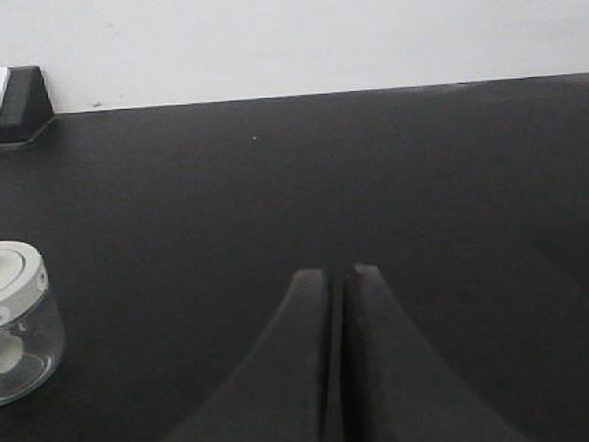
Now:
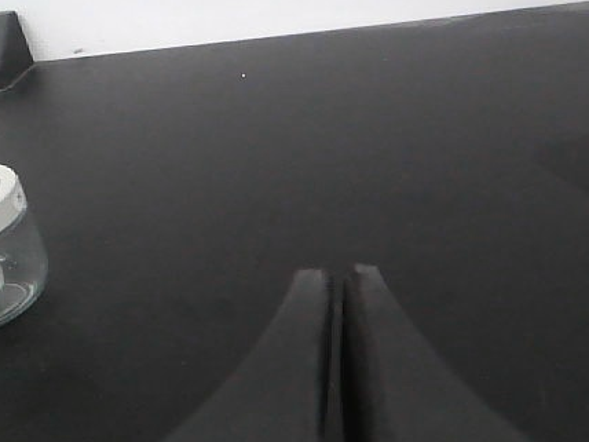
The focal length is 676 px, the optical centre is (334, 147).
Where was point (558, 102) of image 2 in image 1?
[556, 182]
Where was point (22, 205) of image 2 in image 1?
[45, 287]
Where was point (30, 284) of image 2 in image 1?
[48, 356]
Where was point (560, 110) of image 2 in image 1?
[558, 191]
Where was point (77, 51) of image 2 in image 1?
[97, 105]
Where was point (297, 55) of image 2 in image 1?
[308, 118]
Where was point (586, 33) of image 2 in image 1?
[587, 108]
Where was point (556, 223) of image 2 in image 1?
[549, 314]
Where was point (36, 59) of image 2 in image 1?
[57, 112]
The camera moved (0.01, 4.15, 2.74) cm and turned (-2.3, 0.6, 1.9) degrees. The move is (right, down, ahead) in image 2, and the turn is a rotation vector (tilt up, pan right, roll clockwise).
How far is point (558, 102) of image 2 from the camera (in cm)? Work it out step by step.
In image 1: (556, 182)
Lens distortion: small
Corrected for the turn = (556, 182) rotated by (2.3, -0.6, -1.9) degrees = (549, 148)
Parallax in y = 148 - 102 = 46 px
Pixels from centre = 148 - 147 = 1 px
Depth = (focal length * move down - pixels from centre * move ahead) / parallax = (676 * 4.15 - 1 * 2.74) / 46 = (2805.4 - 2.74) / 46 = 2802.66 / 46 = 60.9 cm
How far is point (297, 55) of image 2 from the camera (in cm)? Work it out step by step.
In image 1: (308, 118)
Lens distortion: small
Corrected for the turn = (308, 118) rotated by (2.3, -0.6, -1.9) degrees = (299, 92)
Parallax in y = 92 - 55 = 37 px
Pixels from centre = 92 - 147 = -55 px
Depth = (focal length * move down - pixels from centre * move ahead) / parallax = (676 * 4.15 - (-55) * 2.74) / 37 = (2805.4 - (-150.7)) / 37 = 2956.1 / 37 = 79.9 cm
